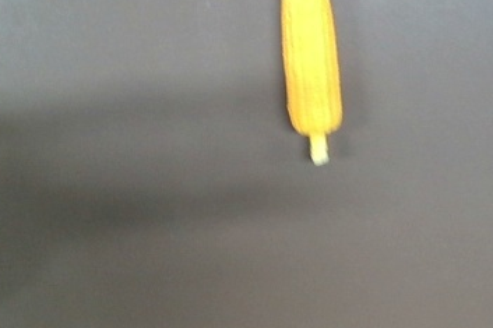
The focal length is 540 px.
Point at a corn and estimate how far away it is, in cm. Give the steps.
Location: (312, 46)
Edge pixels: (281, 49), (336, 44)
Span in the image = √((336 − 281)² + (49 − 44)²) = 55 px
Actual span ≈ 5.1 cm
Depth = focal length × actual span / span in the image = 540 × 5.1 / 55 = 50.1 cm
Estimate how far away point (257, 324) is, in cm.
59.5
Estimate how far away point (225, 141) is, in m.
0.545
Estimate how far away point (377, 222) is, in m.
0.561
